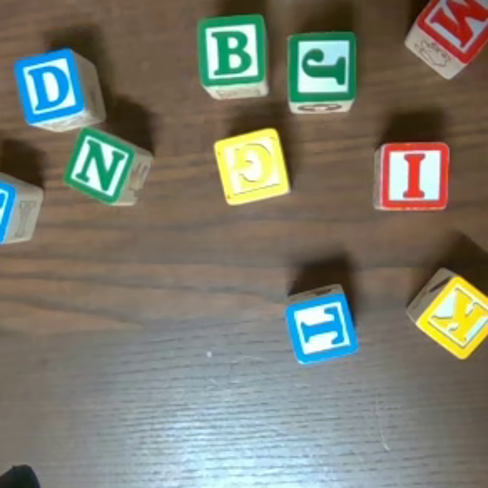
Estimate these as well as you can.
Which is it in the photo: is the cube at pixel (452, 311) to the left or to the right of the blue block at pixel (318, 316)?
right
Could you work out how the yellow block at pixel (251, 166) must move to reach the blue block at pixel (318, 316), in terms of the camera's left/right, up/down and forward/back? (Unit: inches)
right by 1.3 inches, down by 2.8 inches, forward by 0.3 inches
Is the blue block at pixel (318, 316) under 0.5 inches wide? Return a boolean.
false
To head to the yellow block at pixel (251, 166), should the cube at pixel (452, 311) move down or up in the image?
up
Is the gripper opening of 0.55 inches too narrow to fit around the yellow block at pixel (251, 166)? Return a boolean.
true
